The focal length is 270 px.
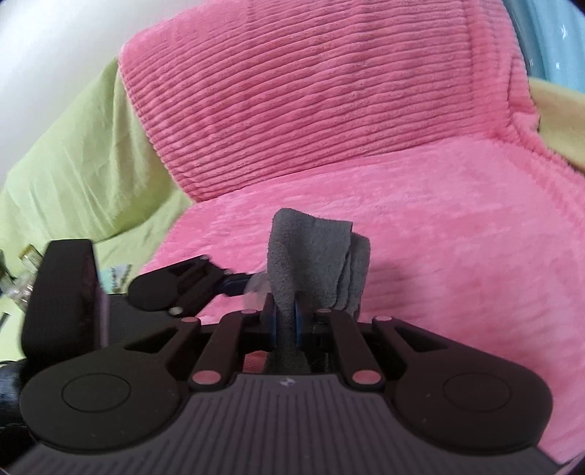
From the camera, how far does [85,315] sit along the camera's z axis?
0.343ft

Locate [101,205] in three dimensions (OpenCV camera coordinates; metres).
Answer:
(-0.566, -0.090, 0.679)

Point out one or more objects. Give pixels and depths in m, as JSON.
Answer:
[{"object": "container", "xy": [256, 285], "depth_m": 0.201}, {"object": "bunched grey cloth", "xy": [311, 252], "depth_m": 0.178}, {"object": "green sheet", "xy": [80, 164], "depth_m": 0.618}]

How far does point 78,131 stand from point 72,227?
0.369 m

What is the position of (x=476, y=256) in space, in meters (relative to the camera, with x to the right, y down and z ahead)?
(0.214, 0.024, 0.253)

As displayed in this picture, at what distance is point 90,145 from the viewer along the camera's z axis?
0.587 meters

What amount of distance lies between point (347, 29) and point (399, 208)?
1.156 feet

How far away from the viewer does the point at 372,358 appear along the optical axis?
6.3 centimetres

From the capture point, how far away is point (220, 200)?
0.612 m

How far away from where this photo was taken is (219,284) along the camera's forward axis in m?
0.218

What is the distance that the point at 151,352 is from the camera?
69mm

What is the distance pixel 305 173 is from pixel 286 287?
0.435 metres

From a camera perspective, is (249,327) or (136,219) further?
(136,219)

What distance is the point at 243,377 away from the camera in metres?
0.056

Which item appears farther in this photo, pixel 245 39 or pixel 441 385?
pixel 245 39

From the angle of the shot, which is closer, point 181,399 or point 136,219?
point 181,399

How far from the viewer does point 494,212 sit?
0.292m
